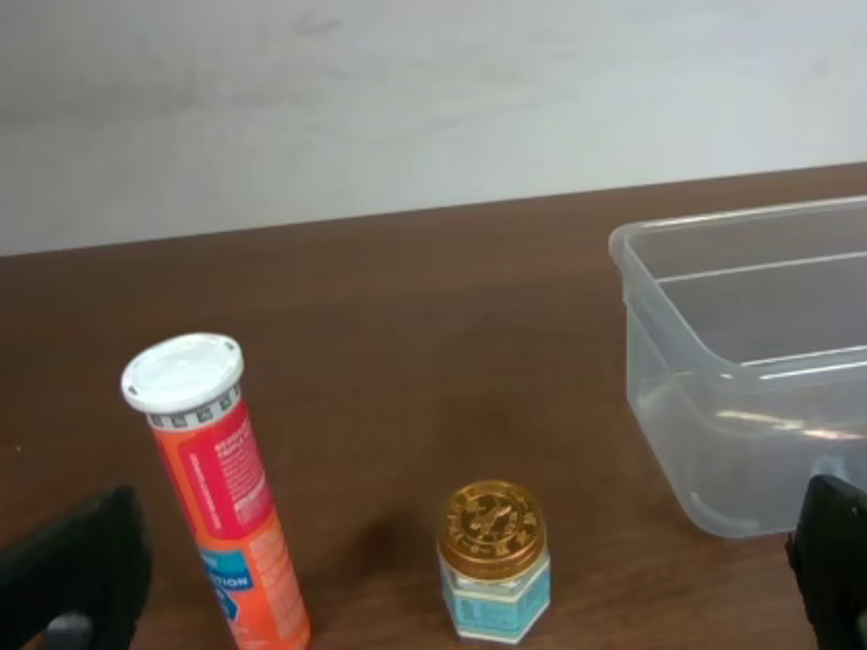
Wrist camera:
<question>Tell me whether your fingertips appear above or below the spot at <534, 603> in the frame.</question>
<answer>In the frame, the fingertips are above the spot at <534, 603>.</answer>
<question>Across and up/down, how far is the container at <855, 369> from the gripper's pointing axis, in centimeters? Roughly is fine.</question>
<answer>The alignment correction needed for the container at <855, 369> in the end effector's frame is 14 cm to the right and 7 cm down.</answer>
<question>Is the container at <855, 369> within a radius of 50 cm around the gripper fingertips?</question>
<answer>Yes</answer>
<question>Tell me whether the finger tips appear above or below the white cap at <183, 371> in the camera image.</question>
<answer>In the camera image, the finger tips are below the white cap at <183, 371>.</answer>
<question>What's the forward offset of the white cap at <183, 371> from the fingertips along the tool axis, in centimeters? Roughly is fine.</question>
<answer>In the gripper's forward direction, the gap from the tips to the white cap at <183, 371> measures 9 cm.</answer>
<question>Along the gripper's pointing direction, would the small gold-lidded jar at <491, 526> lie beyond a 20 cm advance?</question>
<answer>No</answer>
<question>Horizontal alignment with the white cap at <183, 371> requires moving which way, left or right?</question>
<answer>To line up with the white cap at <183, 371>, the gripper must shift left.</answer>
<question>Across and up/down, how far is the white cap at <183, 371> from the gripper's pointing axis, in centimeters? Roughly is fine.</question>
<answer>The in-plane displacement from the gripper axis to the white cap at <183, 371> amounts to 9 cm to the left and 4 cm down.</answer>
